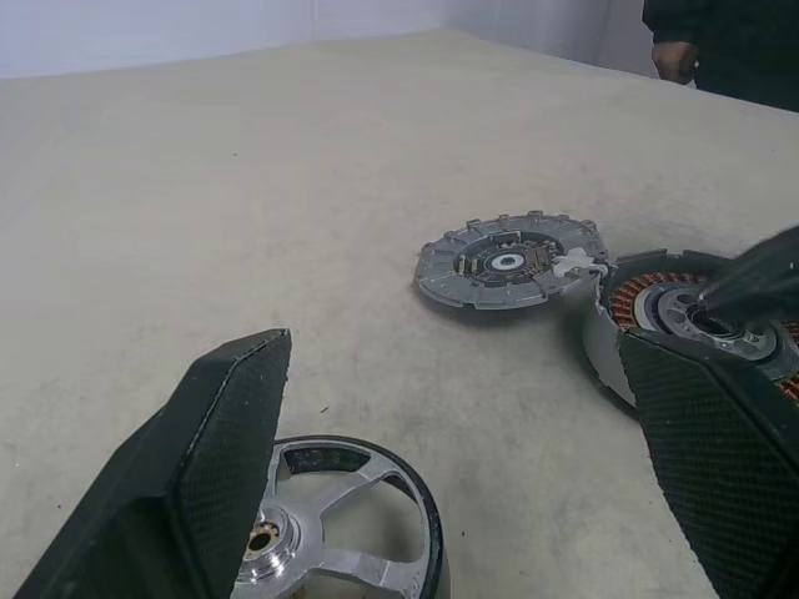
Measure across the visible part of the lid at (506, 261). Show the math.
Actual size ≈ 8.0 cm
Opposite edges: (416, 273), (605, 249)
Size in the image = √((605 − 416)² + (273 − 249)²) = 191 px
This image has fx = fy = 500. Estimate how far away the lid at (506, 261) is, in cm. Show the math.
Distance = focal length × actual size / size in the image = 500 × 8.0 / 191 = 20.9 cm
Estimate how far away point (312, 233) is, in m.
0.26
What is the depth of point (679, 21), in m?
0.87
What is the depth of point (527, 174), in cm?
32.7
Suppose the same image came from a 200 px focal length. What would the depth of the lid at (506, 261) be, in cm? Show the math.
Distance = focal length × actual size / size in the image = 200 × 8.0 / 191 = 8.4 cm
